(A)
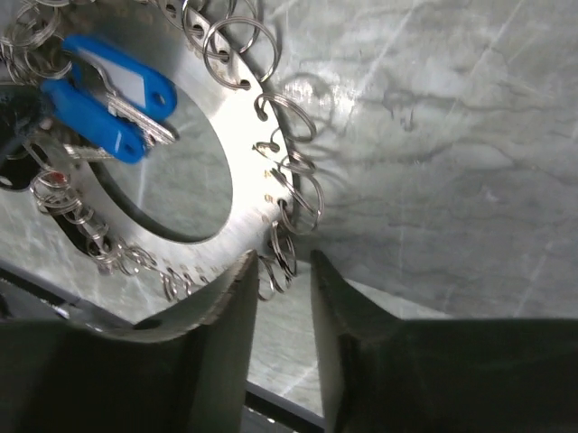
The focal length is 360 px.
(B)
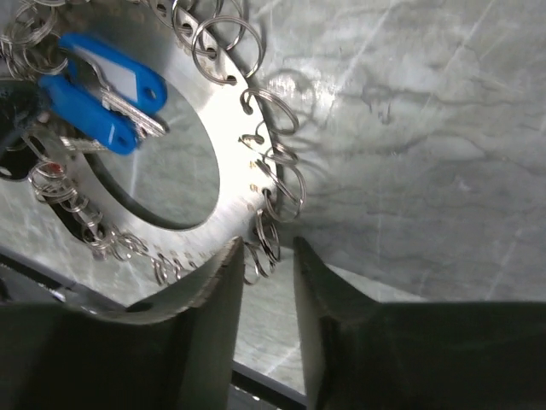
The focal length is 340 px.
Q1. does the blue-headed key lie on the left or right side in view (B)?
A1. left

